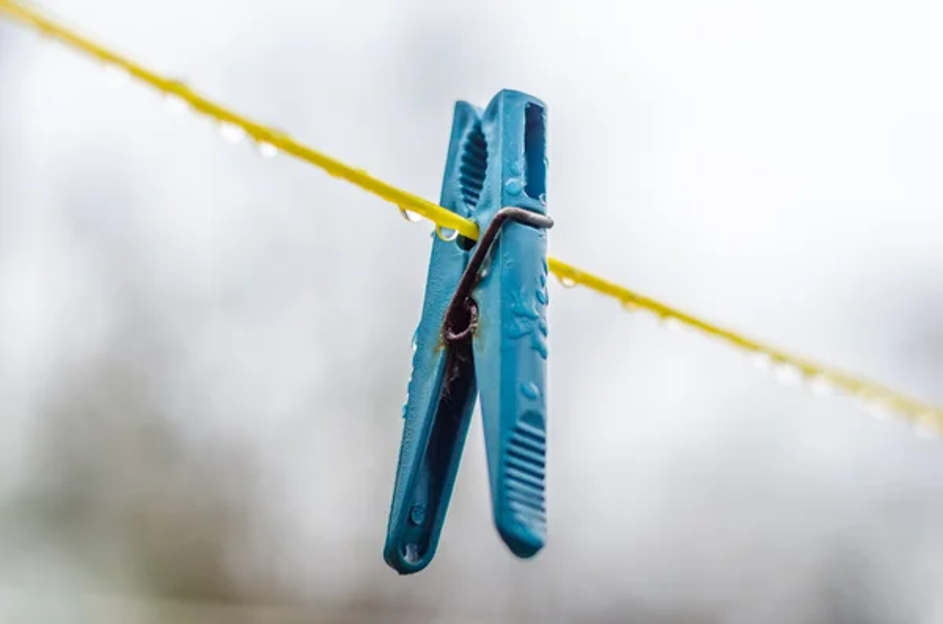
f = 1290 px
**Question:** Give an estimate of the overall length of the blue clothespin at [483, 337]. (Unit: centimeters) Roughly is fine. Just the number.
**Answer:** 7

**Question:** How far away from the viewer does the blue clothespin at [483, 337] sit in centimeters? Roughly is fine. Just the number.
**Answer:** 19

